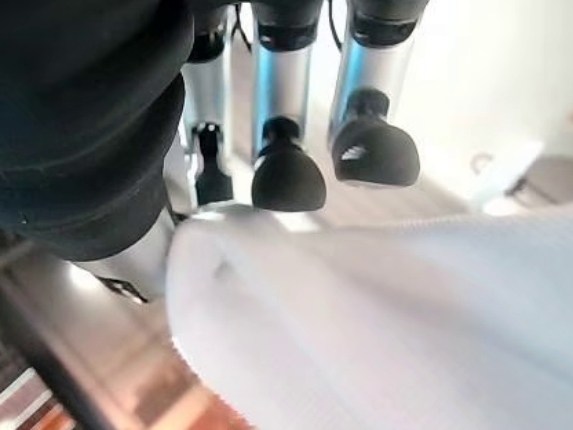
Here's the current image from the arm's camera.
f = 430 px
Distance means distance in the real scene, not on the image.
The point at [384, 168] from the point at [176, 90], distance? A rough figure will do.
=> approx. 9 cm
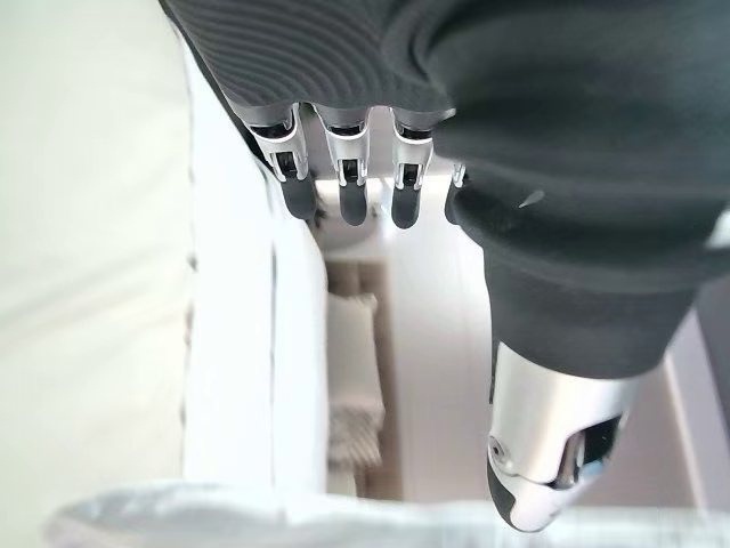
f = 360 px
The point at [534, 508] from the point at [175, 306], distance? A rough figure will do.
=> approx. 60 cm
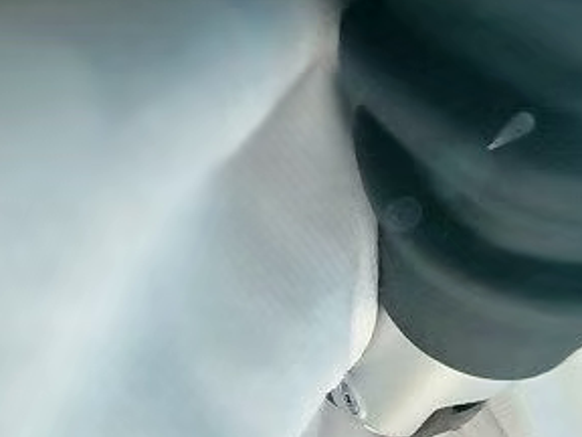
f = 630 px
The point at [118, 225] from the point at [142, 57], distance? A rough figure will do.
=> approx. 2 cm
